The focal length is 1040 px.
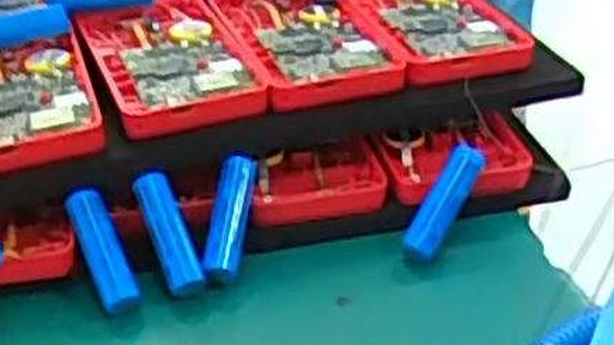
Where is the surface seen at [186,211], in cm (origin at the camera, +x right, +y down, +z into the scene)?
(-5.0, 1.6, 43.1)

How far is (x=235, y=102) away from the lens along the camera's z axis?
42.7 centimetres

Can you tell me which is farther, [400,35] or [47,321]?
[400,35]

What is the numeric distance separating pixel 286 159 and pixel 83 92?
9.1 cm

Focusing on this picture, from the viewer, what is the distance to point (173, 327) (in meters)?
0.399

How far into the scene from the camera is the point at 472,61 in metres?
0.464

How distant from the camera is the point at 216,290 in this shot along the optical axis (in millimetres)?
421

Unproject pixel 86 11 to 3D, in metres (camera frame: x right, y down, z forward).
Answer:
(-0.103, -0.075, 0.492)

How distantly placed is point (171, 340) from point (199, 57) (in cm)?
13.3

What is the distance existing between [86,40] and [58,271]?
0.392 ft

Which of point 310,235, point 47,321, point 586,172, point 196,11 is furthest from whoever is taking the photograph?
point 586,172

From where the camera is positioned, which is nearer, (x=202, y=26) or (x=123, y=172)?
(x=123, y=172)

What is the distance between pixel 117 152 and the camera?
16.41 inches

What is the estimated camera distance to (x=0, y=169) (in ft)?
1.326

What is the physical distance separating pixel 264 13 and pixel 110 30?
0.072m

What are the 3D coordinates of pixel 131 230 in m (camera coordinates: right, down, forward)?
(-0.072, 0.024, 0.431)

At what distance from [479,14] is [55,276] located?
0.768 ft

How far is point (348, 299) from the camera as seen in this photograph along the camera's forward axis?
414mm

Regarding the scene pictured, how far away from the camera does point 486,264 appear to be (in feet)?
1.432

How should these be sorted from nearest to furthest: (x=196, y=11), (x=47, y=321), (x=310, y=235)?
(x=47, y=321) < (x=310, y=235) < (x=196, y=11)

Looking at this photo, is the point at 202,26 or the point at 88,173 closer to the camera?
the point at 88,173

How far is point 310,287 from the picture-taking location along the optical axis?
421 mm

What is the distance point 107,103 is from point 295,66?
0.274 ft
